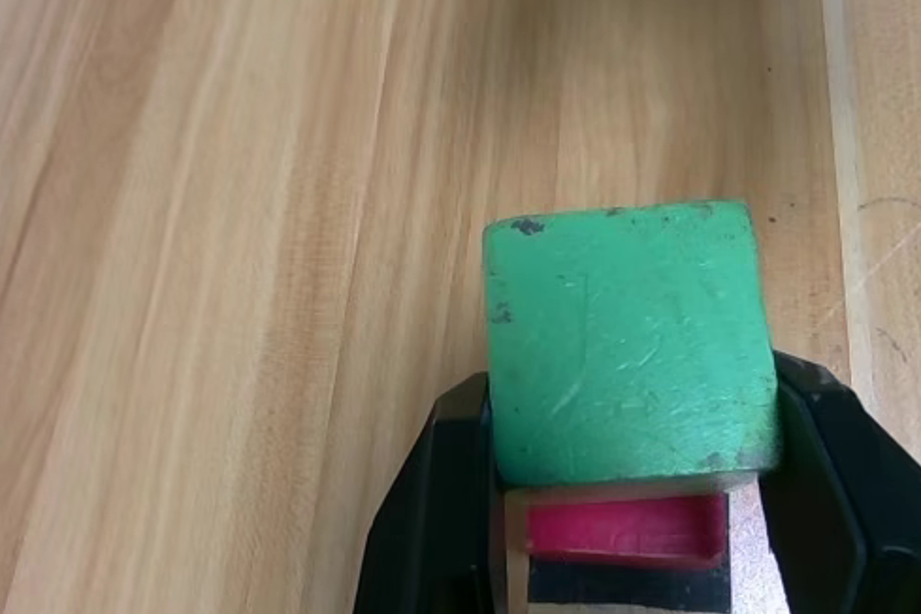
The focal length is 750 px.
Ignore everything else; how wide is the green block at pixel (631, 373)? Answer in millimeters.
Around 41 millimeters, I'd say.
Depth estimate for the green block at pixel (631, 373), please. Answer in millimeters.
About 109 millimeters.
